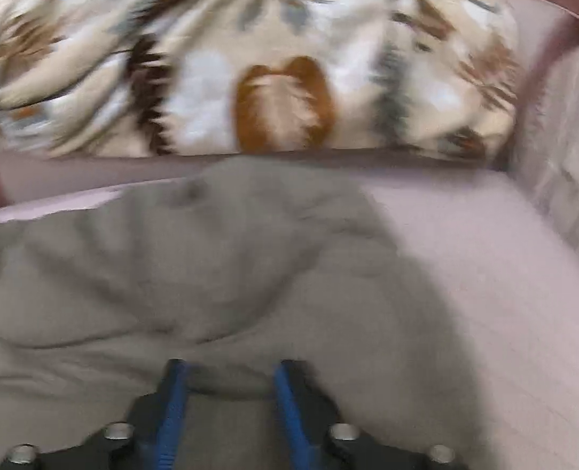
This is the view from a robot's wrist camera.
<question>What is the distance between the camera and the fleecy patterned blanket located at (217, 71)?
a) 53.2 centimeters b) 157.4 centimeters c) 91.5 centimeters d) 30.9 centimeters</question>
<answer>d</answer>
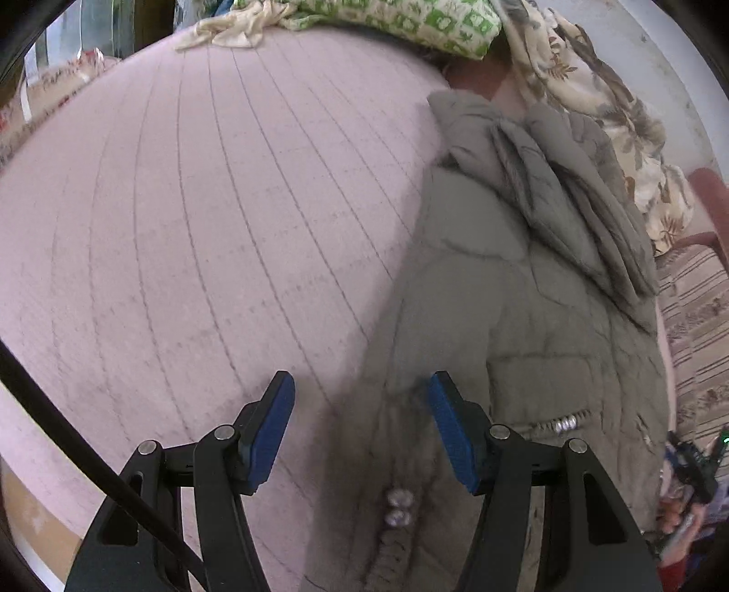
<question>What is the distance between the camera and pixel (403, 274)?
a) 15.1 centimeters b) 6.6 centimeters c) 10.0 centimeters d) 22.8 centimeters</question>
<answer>a</answer>
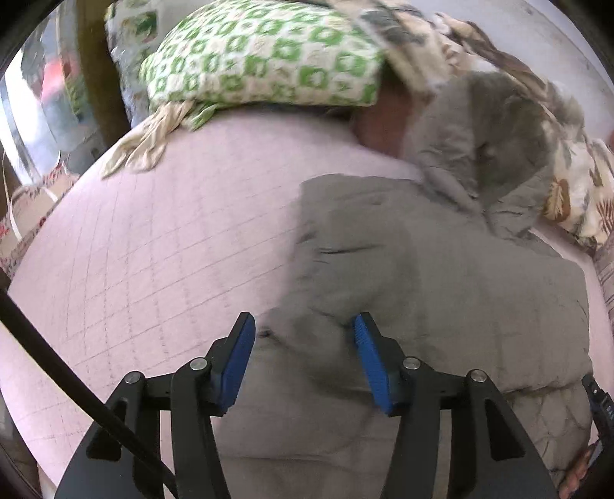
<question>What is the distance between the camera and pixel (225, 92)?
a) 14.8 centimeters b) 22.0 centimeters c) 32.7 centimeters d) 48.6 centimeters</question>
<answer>c</answer>
